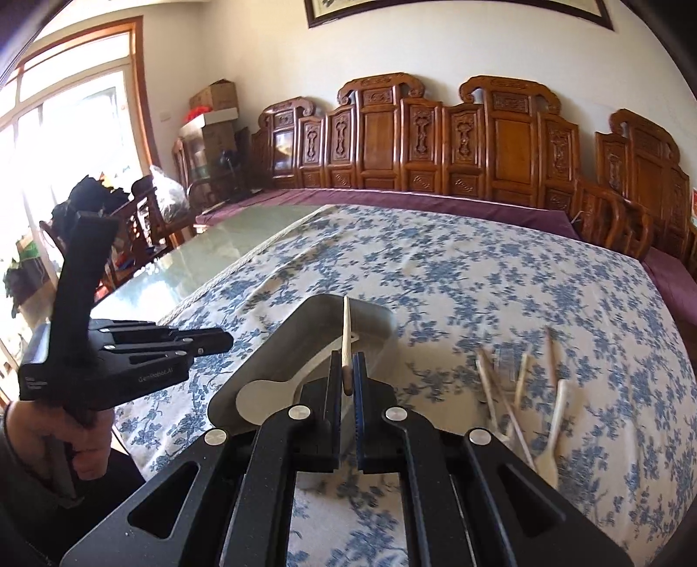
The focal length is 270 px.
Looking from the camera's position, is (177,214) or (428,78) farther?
(177,214)

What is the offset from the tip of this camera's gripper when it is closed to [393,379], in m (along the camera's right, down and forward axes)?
(0.050, 0.057, 0.154)

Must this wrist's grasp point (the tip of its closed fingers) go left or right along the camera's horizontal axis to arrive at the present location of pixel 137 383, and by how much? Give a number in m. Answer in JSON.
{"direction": "left", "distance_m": 0.114}

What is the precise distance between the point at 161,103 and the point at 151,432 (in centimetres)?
242.9

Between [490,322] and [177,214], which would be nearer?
[490,322]

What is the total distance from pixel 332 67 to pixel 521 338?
171.5 centimetres

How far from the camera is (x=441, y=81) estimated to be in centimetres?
97.8

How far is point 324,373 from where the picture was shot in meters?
0.297

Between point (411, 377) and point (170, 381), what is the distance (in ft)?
0.776

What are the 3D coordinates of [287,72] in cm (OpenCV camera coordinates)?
(-40.5, -150.3, 132.5)

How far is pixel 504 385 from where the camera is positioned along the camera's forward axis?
24.7cm

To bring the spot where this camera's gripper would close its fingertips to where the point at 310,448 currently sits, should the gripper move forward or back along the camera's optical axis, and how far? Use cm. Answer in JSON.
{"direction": "back", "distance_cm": 6.5}

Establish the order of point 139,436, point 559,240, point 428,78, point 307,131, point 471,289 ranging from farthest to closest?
1. point 307,131
2. point 428,78
3. point 559,240
4. point 471,289
5. point 139,436

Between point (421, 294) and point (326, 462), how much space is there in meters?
0.362

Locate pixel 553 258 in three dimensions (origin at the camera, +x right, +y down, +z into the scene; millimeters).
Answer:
(431, -74, 437)

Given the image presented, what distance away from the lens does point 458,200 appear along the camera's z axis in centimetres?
108.5

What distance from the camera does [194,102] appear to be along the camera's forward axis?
60.60 inches

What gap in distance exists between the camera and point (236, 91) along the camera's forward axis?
158.1 cm

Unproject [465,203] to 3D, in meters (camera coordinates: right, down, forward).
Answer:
(0.521, -0.401, 1.048)

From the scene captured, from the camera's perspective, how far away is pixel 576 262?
0.413 m

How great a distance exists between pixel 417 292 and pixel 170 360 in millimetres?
349

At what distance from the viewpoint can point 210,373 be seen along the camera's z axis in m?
0.314

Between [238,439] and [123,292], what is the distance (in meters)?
0.777

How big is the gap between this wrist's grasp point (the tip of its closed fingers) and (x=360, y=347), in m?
0.196

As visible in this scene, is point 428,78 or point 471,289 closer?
point 471,289

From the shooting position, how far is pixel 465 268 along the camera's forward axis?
444mm

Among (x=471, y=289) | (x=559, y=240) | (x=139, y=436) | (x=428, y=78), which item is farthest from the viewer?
(x=428, y=78)
